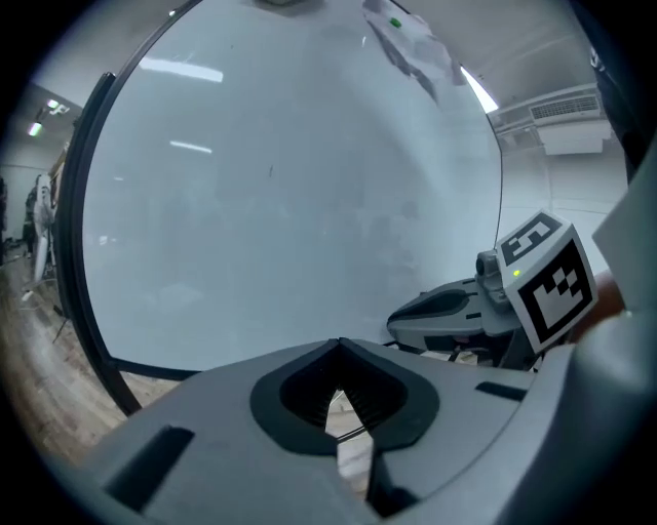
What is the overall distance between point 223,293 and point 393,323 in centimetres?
17.5

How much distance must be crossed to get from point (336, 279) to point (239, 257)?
0.107 metres

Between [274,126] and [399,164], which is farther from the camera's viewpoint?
[399,164]

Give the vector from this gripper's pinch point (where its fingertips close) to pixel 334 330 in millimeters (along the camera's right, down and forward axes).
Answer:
(-4, 43, 93)

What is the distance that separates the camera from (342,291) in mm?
193

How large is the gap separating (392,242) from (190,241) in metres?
0.235

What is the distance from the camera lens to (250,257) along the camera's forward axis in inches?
5.33

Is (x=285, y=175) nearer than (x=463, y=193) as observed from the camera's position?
Yes

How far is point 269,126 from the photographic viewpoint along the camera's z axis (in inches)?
4.38

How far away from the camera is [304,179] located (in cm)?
14.0

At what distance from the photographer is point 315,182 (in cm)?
14.5

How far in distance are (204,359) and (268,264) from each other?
0.140 meters

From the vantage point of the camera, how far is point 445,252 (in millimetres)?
297

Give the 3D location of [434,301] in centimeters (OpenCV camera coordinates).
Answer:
(12.2, 4.8, 16.0)

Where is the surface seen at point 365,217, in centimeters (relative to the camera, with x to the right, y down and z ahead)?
(4.2, -5.3, 18.2)

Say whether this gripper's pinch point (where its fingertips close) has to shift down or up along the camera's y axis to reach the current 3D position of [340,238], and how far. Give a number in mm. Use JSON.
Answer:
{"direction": "up", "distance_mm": 79}

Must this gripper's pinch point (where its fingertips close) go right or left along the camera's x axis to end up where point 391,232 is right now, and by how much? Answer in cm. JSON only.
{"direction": "right", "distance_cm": 7.6}

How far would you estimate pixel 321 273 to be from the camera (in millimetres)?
173

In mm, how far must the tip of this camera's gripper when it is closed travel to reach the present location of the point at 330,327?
96

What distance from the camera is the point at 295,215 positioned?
14.5 centimetres

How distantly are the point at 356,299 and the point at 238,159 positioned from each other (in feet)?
0.682

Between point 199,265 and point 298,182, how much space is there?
120 millimetres

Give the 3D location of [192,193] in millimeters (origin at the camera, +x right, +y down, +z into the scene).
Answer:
(-117, -58, 99)

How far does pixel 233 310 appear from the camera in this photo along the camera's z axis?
0.138 metres

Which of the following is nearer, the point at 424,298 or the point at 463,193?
the point at 424,298

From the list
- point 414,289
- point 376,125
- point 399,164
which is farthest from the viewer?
point 414,289

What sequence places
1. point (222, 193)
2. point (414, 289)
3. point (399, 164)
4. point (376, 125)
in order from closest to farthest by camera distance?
point (222, 193), point (376, 125), point (399, 164), point (414, 289)
